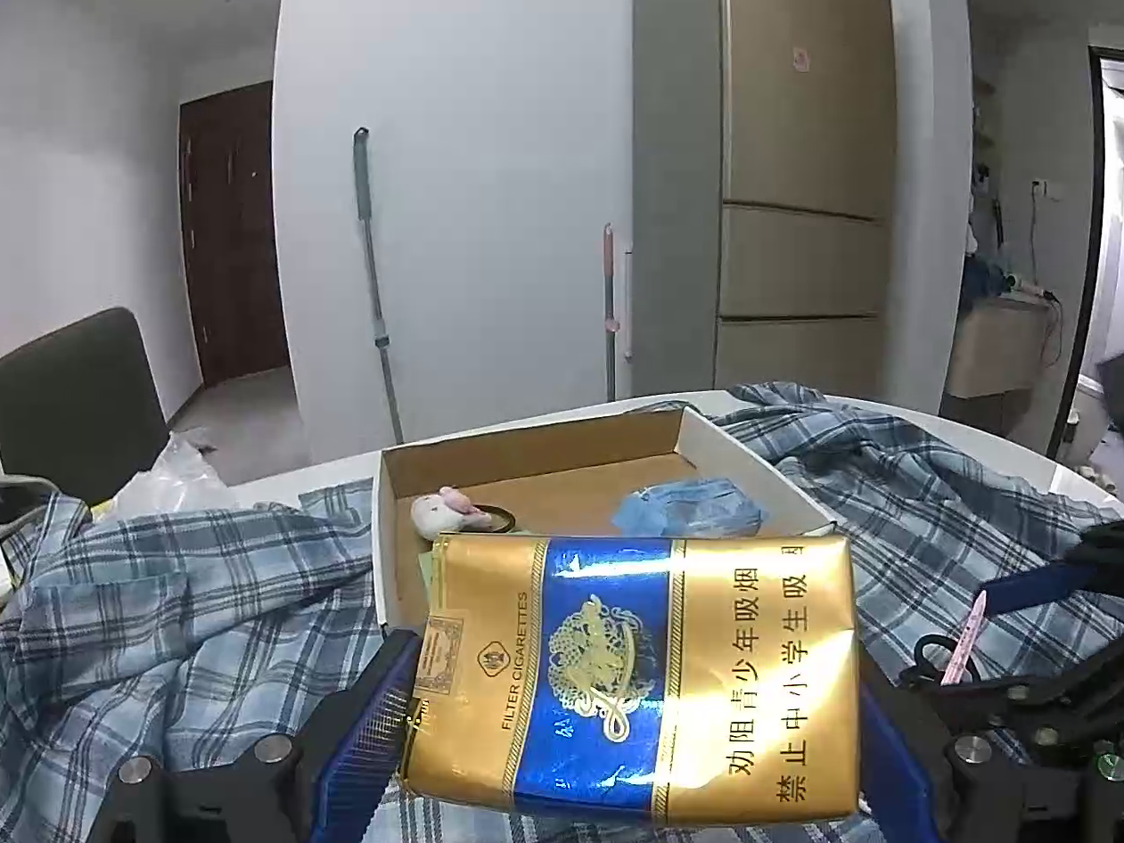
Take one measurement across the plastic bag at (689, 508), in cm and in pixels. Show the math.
Physical span: about 8.0 cm
Edge pixels: (619, 508), (760, 508)
Span in the image = 760 - 619 = 141 px
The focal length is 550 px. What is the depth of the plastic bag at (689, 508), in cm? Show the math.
Depth = focal length * physical span / span in the image = 550 * 8.0 / 141 = 31.2 cm
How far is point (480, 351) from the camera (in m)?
1.401
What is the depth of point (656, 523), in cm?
27.7
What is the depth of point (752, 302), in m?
1.111
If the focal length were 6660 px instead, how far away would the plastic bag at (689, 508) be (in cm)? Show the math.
Depth = focal length * physical span / span in the image = 6660 * 8.0 / 141 = 377.9 cm
